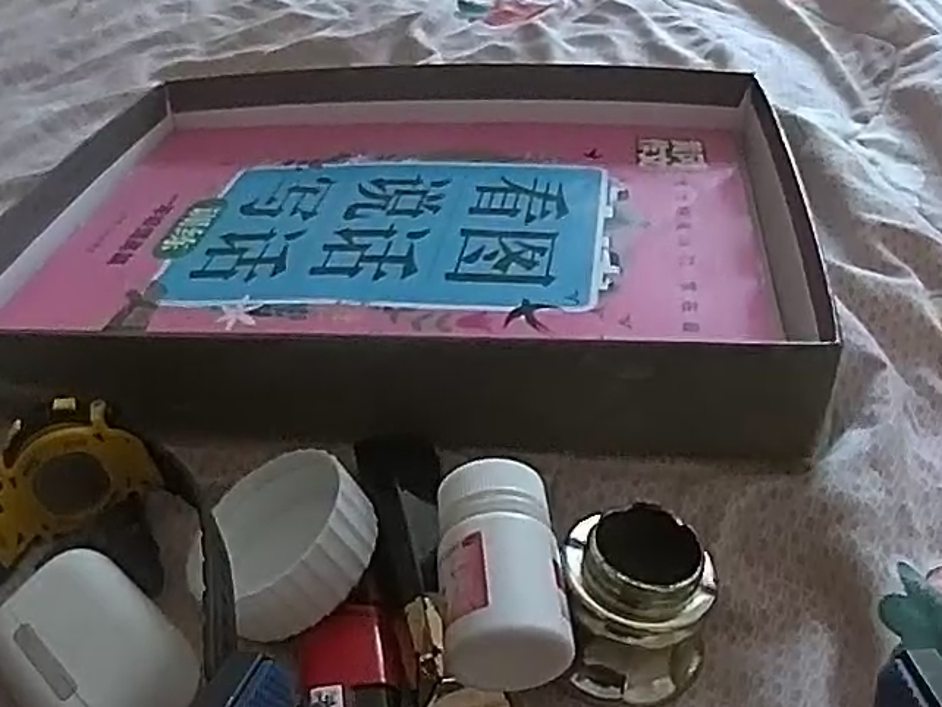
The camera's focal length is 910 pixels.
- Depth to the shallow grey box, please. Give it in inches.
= 9.7
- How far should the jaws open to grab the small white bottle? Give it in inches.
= 1.0
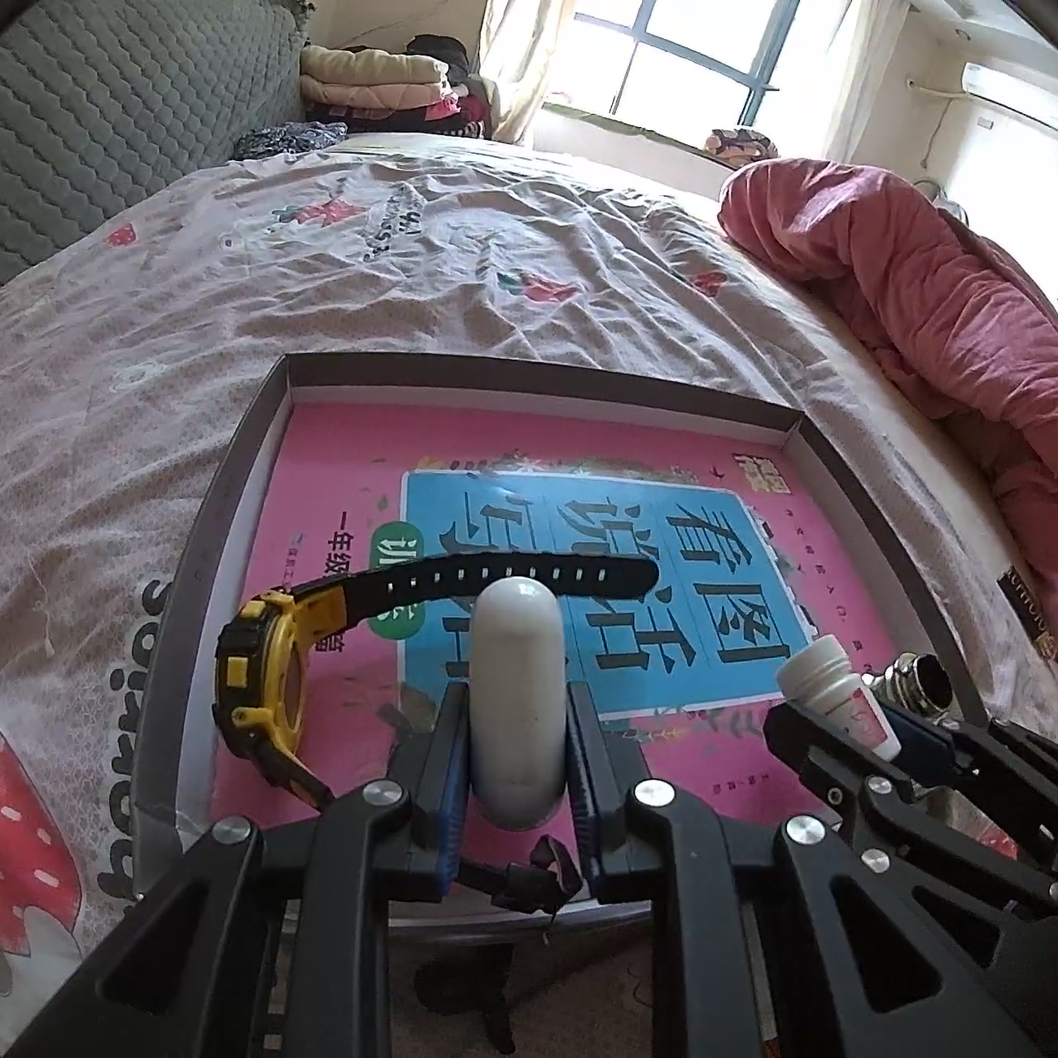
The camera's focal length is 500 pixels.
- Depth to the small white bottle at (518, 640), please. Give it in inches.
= 4.0
